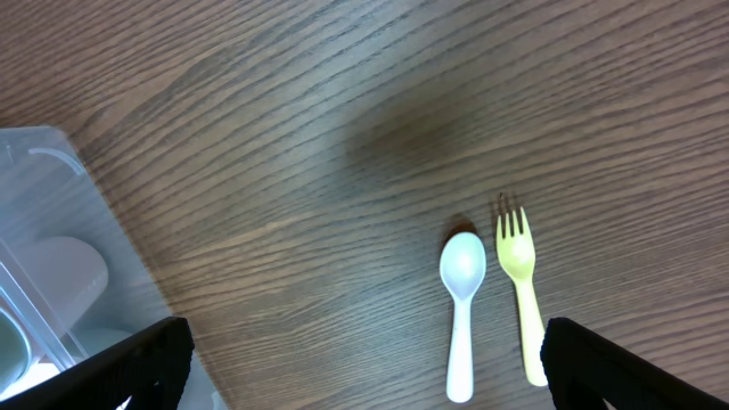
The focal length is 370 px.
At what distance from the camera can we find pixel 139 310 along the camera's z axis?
0.309 meters

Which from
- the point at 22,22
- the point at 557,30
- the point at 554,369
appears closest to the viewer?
the point at 554,369

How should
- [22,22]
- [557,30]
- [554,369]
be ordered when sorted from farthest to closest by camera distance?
[22,22] > [557,30] > [554,369]

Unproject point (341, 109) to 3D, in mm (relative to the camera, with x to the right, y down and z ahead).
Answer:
(-13, -61, 242)

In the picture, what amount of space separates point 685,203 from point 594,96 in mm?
100

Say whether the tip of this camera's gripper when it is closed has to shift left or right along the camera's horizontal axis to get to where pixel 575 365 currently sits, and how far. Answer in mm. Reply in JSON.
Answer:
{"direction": "right", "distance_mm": 47}

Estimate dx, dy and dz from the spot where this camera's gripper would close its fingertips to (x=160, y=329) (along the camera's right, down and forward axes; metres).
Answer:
(-0.045, -0.006, -0.012)

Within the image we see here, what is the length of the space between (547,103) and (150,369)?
0.799ft

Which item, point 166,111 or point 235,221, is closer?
point 166,111

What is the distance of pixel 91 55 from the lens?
0.241m

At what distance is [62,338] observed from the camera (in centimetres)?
21.0

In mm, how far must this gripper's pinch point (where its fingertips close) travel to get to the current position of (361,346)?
226

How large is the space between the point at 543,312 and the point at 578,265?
1.77 inches

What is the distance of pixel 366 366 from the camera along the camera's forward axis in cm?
31.1

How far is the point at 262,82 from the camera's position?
0.240 meters

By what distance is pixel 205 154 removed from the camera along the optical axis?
25.9 cm

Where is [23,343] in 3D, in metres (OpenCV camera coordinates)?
(-0.196, 0.081, 0.213)

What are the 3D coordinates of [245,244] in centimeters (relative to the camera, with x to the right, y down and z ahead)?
(-8.8, 3.1, 28.0)

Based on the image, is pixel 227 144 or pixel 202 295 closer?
pixel 227 144

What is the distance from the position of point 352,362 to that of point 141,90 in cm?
26.1

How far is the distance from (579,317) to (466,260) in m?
0.106

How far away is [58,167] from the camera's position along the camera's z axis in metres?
0.270

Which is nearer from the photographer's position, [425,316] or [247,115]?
[247,115]

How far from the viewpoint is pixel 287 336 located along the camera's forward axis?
307mm

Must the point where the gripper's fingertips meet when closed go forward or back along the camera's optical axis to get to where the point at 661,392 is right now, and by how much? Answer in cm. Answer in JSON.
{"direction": "back", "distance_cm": 3.6}

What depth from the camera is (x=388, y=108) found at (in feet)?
0.786

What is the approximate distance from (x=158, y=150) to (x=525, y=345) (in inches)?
12.18
